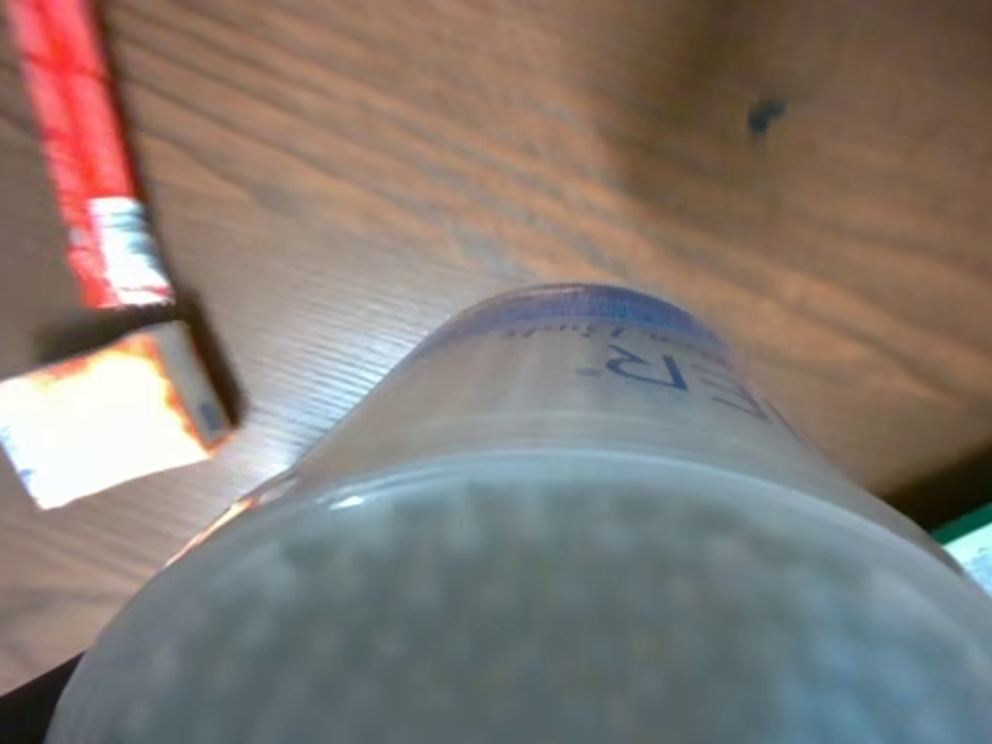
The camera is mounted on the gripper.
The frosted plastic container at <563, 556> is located 53 mm from the end effector's fingertips.
